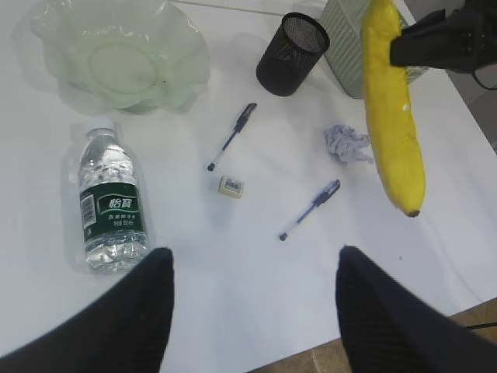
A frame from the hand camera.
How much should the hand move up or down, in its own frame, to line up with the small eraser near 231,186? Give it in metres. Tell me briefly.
Shift 0.126 m down.
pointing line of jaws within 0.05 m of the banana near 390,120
no
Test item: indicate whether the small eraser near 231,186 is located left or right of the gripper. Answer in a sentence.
To reach the small eraser near 231,186, the hand has to go left.
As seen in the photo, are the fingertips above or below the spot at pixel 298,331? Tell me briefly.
The fingertips appear above the spot at pixel 298,331 in the photo.
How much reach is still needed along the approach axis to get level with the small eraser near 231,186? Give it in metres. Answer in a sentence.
The axial distance from the jaws to the small eraser near 231,186 is 0.366 m.
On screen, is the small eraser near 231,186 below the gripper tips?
No.
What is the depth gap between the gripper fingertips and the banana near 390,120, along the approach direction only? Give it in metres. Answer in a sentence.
The remaining forward travel before the fingers are even with the banana near 390,120 is 0.210 m.
